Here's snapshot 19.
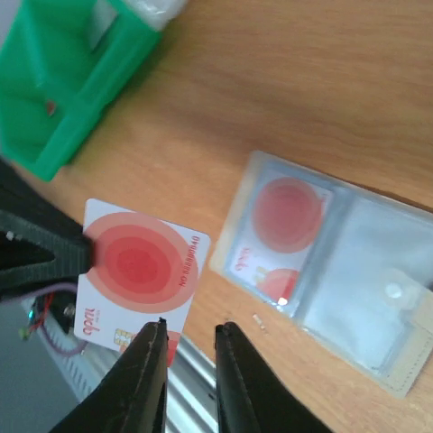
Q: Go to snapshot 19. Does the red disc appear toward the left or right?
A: right
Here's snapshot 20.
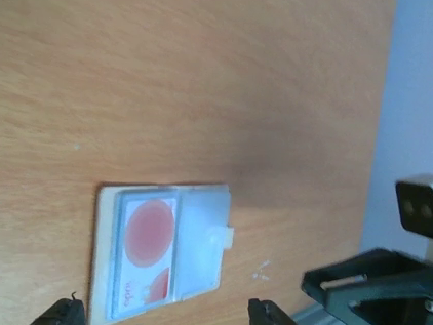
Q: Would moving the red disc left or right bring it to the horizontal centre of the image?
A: right
